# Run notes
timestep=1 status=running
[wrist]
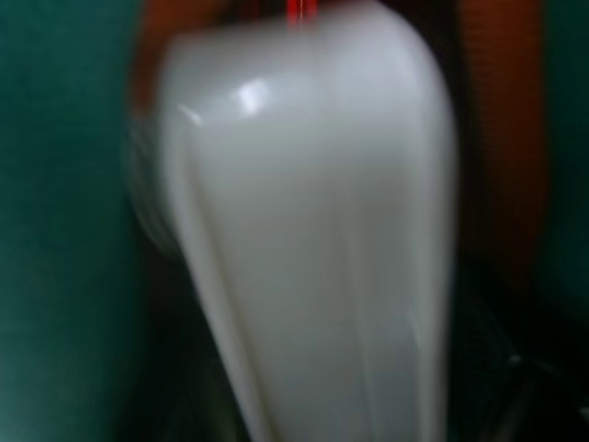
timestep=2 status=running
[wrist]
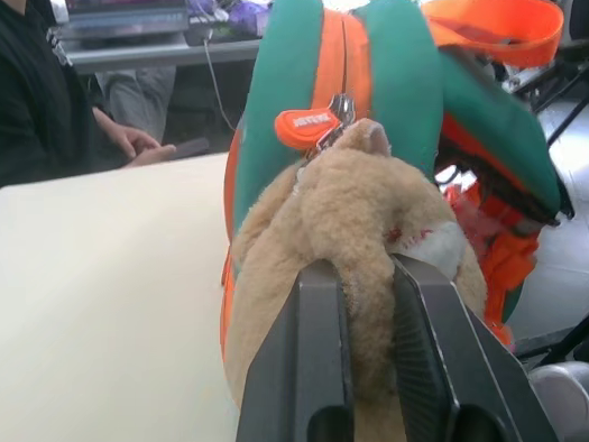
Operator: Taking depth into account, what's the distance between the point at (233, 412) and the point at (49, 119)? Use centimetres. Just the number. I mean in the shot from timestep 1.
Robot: 5.3
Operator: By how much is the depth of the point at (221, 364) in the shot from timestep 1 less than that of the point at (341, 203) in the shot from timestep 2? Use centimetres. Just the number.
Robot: 4.0
